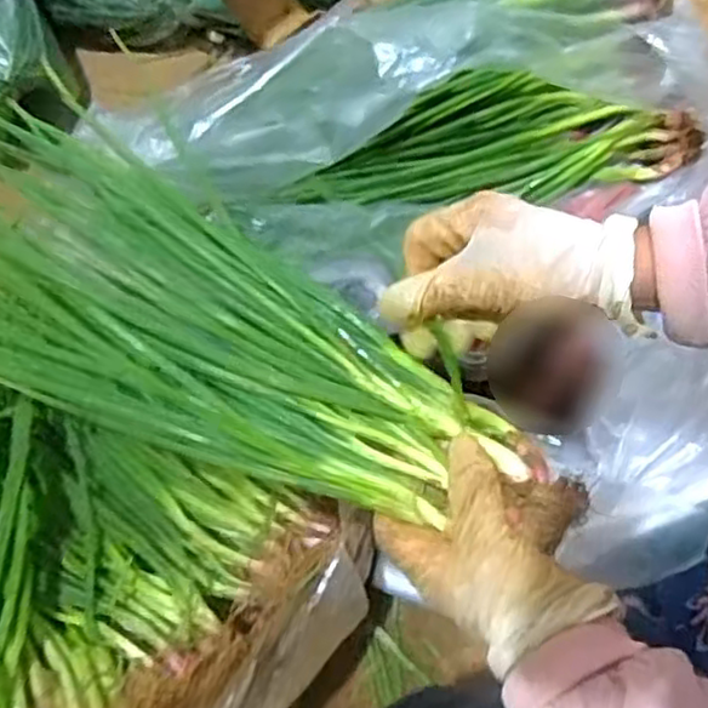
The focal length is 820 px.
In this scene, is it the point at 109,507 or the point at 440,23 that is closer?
the point at 440,23

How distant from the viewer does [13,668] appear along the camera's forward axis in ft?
1.740

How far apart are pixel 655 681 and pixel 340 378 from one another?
0.212 metres

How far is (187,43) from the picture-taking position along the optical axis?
1.027m

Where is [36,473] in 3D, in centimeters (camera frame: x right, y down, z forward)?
(-22.0, 8.5, 63.7)

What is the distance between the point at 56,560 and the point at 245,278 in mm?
268

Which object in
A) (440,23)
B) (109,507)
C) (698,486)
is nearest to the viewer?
(440,23)

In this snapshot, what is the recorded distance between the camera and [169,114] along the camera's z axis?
512 mm

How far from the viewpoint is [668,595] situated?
0.522 meters

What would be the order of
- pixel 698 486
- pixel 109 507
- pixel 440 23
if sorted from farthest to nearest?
pixel 109 507, pixel 698 486, pixel 440 23

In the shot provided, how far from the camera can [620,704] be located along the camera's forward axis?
317mm

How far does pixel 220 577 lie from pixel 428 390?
10.43 inches

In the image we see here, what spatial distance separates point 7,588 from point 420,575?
298 mm

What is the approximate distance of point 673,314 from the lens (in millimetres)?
375

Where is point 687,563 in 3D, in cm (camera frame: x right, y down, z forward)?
(22.5, 14.0, 52.1)

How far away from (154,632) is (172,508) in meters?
0.099

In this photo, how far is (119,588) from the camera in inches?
23.23

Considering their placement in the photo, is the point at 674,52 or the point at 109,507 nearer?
the point at 674,52

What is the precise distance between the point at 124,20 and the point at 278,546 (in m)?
0.693

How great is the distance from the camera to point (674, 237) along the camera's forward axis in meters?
0.363

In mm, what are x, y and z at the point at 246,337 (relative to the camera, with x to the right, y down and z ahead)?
(-52, -9, 443)

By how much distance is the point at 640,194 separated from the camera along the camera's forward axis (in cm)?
62.0
